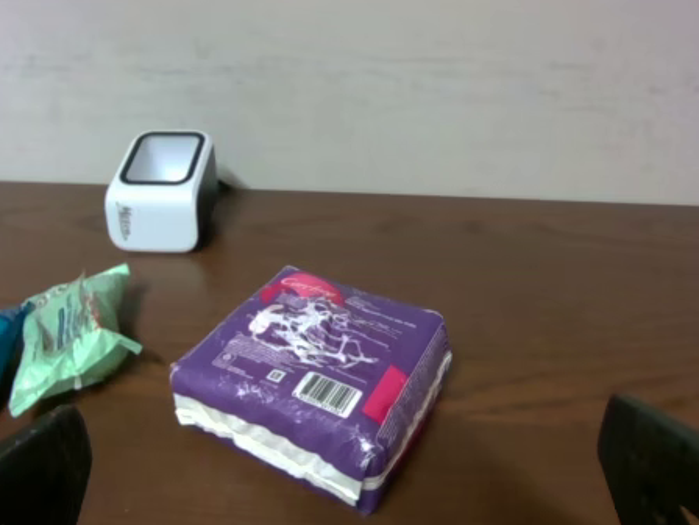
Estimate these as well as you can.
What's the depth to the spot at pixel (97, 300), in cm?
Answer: ~35.0 centimetres.
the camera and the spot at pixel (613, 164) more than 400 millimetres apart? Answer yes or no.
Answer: Yes.
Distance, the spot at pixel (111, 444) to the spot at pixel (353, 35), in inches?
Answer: ~17.2 inches.
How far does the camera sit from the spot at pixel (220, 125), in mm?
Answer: ~584 millimetres.
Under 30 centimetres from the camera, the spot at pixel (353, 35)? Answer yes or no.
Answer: No.
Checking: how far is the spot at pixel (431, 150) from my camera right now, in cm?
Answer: ~58.0 centimetres.
